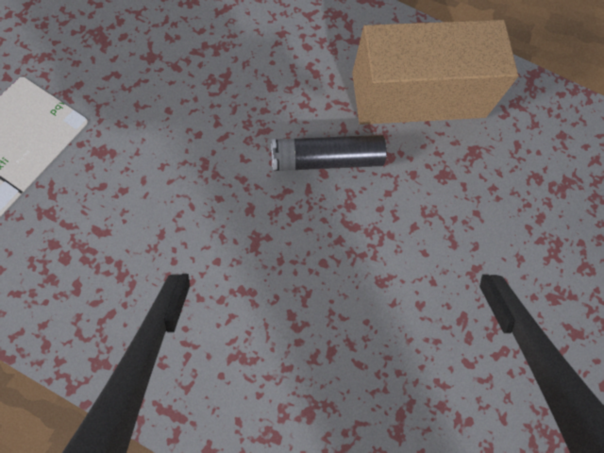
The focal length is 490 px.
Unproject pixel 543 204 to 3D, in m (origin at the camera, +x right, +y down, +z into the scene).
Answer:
(0.144, -0.013, 0.294)

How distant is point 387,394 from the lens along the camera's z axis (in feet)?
0.840

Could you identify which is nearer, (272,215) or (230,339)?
(230,339)

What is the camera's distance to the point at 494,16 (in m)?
0.335

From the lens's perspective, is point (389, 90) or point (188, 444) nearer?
point (188, 444)

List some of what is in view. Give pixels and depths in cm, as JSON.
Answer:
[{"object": "box", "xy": [431, 71], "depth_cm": 26.4}, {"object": "battery", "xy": [328, 152], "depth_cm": 27.8}, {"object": "card", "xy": [31, 136], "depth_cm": 29.0}]

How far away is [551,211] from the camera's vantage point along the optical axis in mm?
292

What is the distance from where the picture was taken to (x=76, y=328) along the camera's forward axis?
258 millimetres

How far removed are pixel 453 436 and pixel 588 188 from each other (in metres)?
0.168

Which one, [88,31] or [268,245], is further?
[88,31]

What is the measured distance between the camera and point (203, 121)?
0.982ft

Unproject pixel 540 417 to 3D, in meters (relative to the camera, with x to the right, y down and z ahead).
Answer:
(0.124, 0.099, 0.256)

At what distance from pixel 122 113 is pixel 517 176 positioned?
242 mm

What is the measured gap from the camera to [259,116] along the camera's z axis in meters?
0.302

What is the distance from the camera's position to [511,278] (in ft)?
0.914

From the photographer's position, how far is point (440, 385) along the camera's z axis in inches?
10.19

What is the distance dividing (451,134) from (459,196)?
0.135 feet

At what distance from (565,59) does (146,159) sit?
0.912 feet
